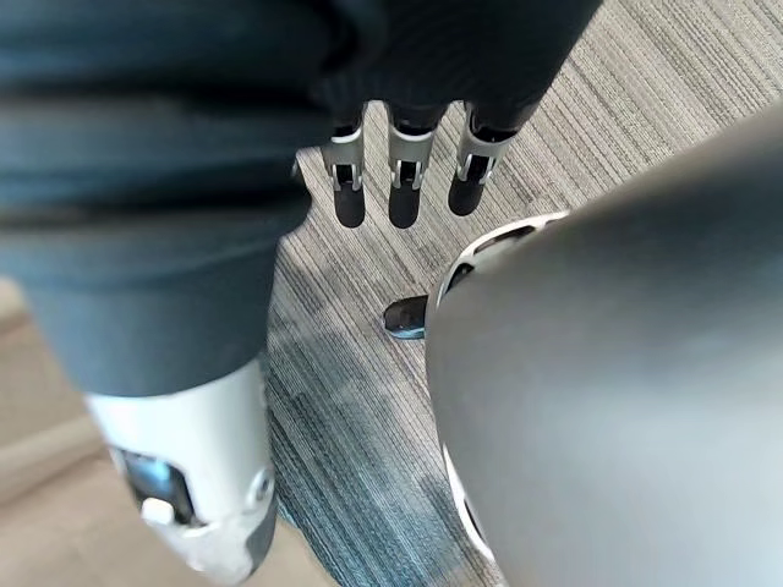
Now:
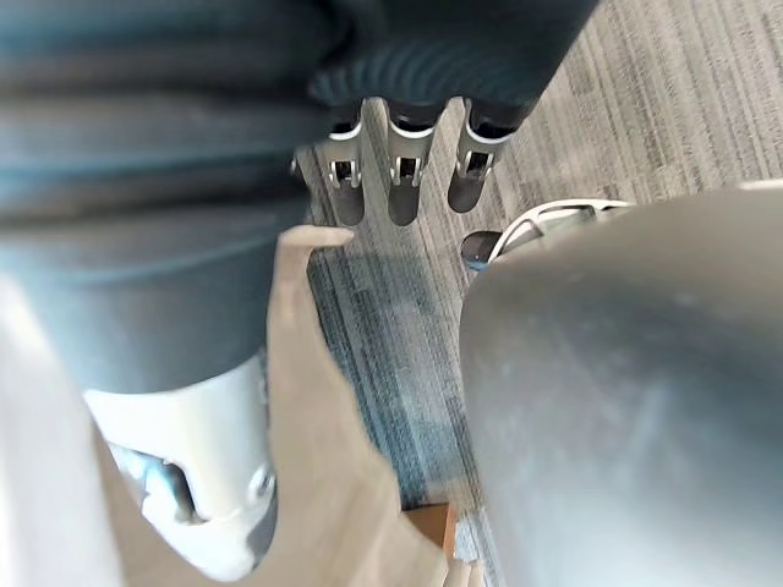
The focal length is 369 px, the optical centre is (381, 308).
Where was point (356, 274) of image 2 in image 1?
[287, 380]
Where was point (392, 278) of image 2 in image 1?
[324, 372]
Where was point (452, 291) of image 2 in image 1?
[389, 366]
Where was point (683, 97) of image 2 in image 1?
[528, 139]
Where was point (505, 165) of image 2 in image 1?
[399, 235]
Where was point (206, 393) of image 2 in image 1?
on the gripper
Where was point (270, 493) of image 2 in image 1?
on the gripper
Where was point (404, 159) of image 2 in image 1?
on the gripper
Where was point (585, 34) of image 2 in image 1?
hidden
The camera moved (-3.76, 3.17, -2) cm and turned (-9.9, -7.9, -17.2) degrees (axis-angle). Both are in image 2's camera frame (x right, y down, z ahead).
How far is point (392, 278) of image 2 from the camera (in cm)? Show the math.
Same point in image 1: (324, 372)
Lens distortion: small
With the camera's turn undone = (324, 372) rotated by (9.9, 7.9, 17.2) degrees = (369, 296)
Shift in x = 369 - 392 = -23 px
Pixels from centre = 369 - 381 = -12 px
Depth = (focal length · move right - pixels from centre · move ahead) / shift = (369 · (-3.76) - (-12) · (-2)) / (-23) = (-1387.44 - 24) / (-23) = -1411.44 / (-23) = 61.4 cm
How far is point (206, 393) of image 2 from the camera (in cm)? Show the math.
Same point in image 1: it moves with the camera, so can't triangulate
Depth by eye ≈ 6.6 cm
